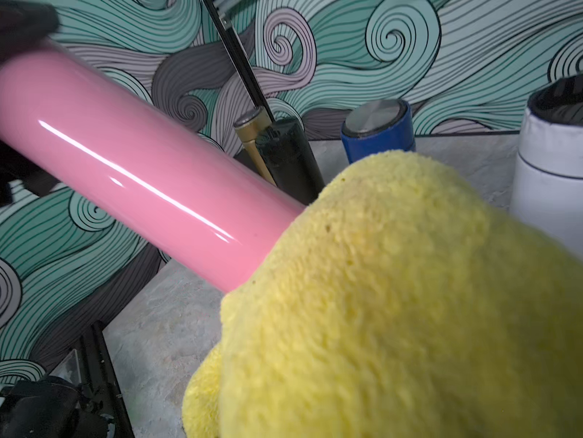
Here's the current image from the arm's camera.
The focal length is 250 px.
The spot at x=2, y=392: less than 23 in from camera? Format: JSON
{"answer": true}
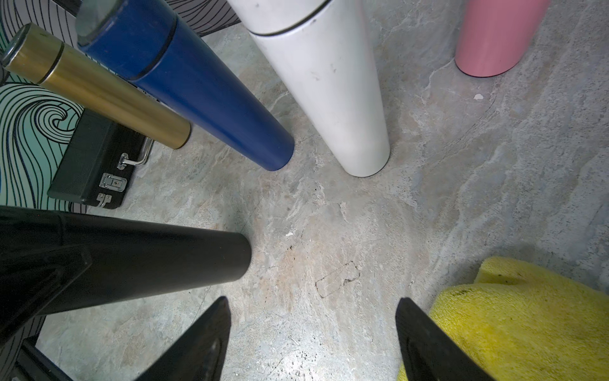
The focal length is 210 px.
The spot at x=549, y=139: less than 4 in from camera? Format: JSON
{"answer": false}
